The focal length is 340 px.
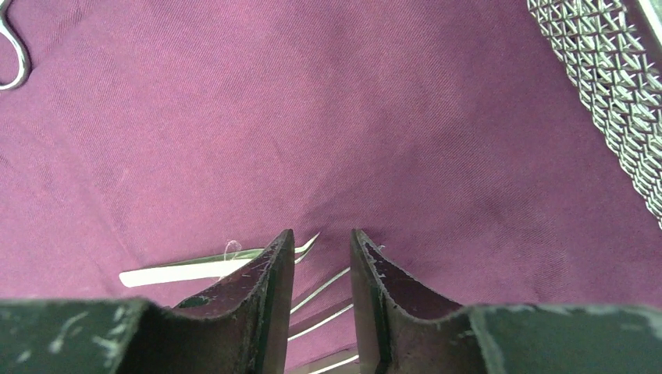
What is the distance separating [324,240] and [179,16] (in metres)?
0.113

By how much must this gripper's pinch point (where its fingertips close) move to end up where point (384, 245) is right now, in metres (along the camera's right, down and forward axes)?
(0.028, 0.005, 0.005)

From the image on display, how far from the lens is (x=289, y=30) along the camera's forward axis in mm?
130

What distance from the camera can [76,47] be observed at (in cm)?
14.6

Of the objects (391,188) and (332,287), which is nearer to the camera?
(391,188)

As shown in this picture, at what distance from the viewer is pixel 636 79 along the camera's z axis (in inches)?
3.02

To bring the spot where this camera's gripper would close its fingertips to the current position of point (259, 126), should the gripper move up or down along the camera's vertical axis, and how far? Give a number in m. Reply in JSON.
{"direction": "up", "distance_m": 0.047}

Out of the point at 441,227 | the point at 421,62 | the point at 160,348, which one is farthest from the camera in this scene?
the point at 441,227

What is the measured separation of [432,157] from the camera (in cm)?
13.7

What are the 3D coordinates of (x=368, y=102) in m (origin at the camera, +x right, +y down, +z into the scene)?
(0.015, -0.035, 0.135)

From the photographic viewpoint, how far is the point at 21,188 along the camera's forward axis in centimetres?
17.7

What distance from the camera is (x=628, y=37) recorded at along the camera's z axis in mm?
70

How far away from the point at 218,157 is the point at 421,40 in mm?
98

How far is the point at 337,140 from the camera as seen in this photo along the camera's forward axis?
5.57 inches

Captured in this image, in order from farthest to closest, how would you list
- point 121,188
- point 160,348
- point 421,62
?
point 121,188
point 421,62
point 160,348

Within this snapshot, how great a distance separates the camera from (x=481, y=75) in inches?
4.88

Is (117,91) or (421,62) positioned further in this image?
(117,91)

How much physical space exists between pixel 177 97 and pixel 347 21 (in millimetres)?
79

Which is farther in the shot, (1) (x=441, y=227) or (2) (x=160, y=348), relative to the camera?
(1) (x=441, y=227)

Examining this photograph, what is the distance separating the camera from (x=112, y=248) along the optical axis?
0.181m

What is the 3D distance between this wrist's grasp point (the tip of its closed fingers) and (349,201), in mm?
19

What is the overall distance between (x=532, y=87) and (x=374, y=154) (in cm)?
6.3

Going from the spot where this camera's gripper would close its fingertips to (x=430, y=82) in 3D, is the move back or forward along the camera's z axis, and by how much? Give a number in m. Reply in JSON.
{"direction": "back", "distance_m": 0.022}

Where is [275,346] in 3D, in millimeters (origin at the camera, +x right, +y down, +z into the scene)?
(-15, 41, 88)

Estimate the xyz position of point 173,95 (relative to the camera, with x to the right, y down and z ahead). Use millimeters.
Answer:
(-69, -41, 147)

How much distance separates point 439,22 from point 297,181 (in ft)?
0.274

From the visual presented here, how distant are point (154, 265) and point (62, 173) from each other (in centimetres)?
6.5
